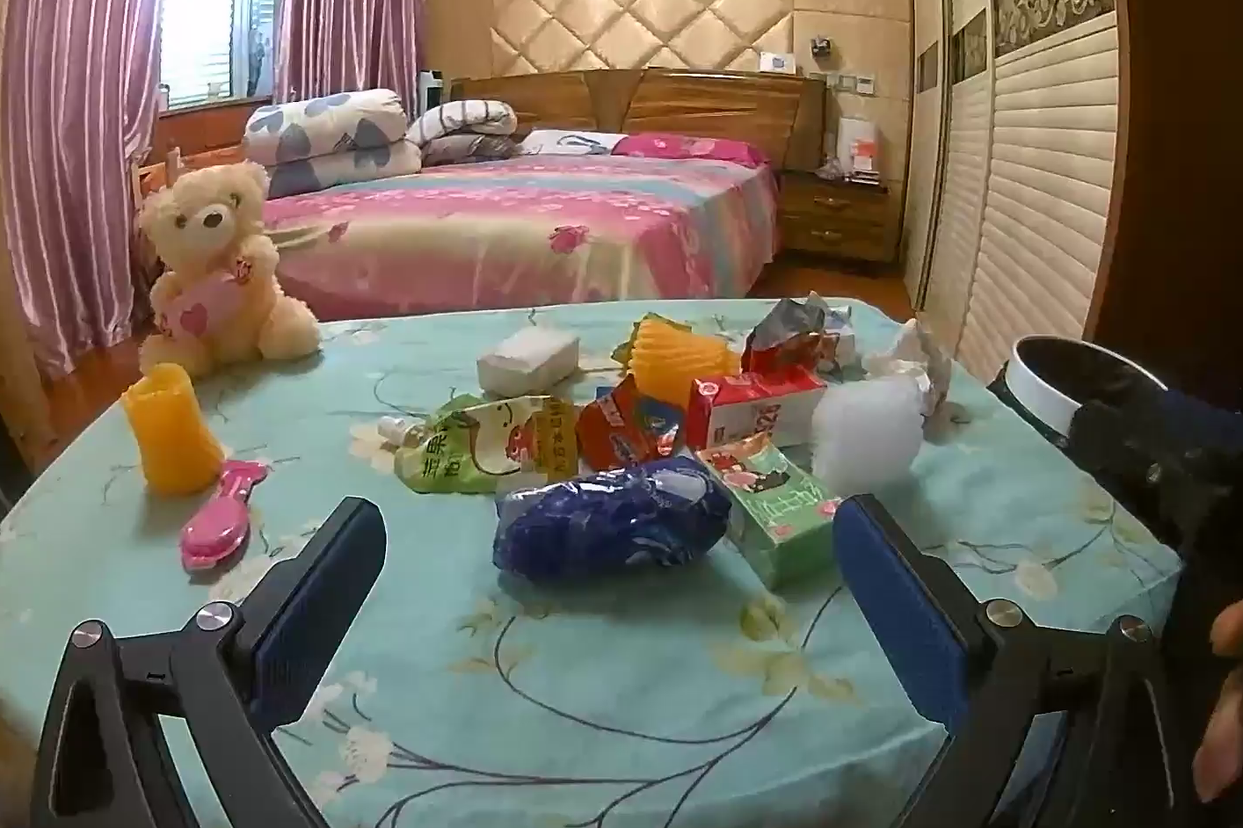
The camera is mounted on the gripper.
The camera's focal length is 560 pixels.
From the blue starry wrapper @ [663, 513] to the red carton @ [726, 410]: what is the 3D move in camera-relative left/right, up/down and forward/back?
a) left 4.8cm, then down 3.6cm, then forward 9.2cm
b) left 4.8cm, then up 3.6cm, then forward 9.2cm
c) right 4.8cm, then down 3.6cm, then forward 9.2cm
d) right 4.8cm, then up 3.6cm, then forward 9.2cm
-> d
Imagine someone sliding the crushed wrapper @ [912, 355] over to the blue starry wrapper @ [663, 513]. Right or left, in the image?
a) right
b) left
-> b
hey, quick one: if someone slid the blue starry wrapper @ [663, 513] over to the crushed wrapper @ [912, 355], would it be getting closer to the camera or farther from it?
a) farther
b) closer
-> a
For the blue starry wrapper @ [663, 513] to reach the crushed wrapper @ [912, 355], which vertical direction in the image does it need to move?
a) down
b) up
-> b
